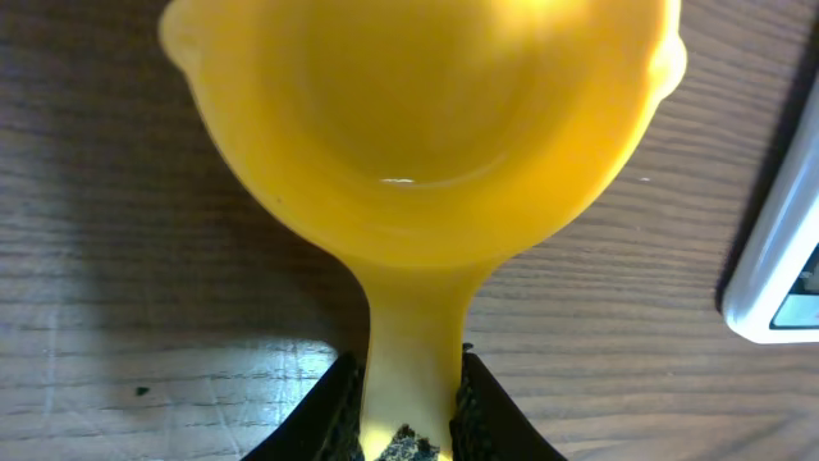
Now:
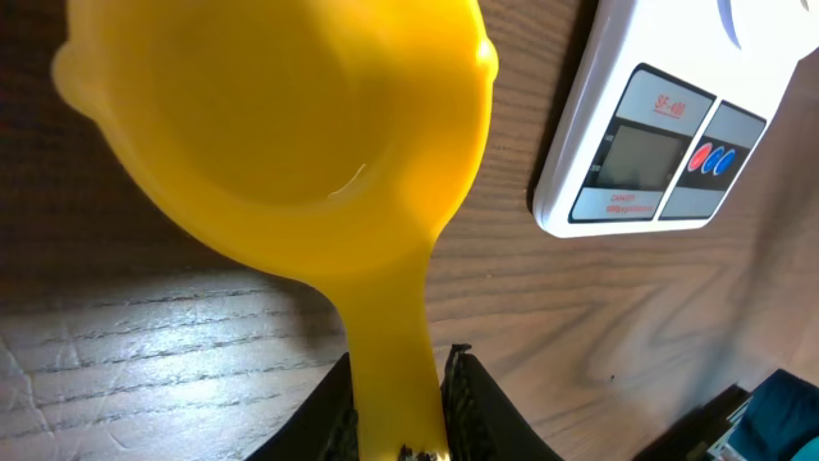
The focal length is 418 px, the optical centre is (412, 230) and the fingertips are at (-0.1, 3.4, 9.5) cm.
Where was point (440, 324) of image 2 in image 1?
[616, 418]
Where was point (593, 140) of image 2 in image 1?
[803, 246]
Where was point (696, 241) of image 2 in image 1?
out of view
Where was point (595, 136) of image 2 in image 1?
[807, 241]
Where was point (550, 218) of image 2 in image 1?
[746, 320]
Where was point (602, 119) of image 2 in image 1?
[815, 225]
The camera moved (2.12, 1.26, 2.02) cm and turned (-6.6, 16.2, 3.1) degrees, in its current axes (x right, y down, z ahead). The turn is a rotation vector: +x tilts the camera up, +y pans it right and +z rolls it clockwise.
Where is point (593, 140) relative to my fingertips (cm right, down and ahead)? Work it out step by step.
Same point in image 1: (803, 246)
Lens distortion: small
With the camera's turn undone = (803, 246) rotated by (6.6, -16.2, -3.1) degrees = (624, 184)
Parallax in y = 184 − 140 = 44 px
Pixels from centre = 184 − 230 = -46 px
Depth = (focal length × move down − pixels from centre × move ahead) / parallax = (418 × 1.26 − (-46) × 2.02) / 44 = (526.68 − (-92.92)) / 44 = 619.6 / 44 = 14.1 cm
Right of the camera = (x − centre x) × depth / focal length = (593 − 412) × 14.1 / 418 = 6.1 cm
Down from the camera = (y − centre y) × depth / focal length = (140 − 230) × 14.1 / 418 = -3.0 cm
From the fingertips = (right, down, depth) − fingertips = (6.1, -3.0, 14.1) − (-0.1, 3.4, 9.5) = (6.2, -6.4, 4.6) cm
Between the fingers? no
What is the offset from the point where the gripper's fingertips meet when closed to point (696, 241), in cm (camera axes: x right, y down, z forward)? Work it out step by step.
Same point in image 1: out of view, so can't triangulate
Depth by eye ≈ 27.5 cm
Right of the camera ≈ 19.0 cm
Down from the camera ≈ 0.7 cm
From the fingertips = (right, down, depth) − fingertips = (19.0, 0.7, 27.5) − (-0.1, 3.4, 9.5) = (19.1, -2.7, 18.0) cm
Between the fingers? no
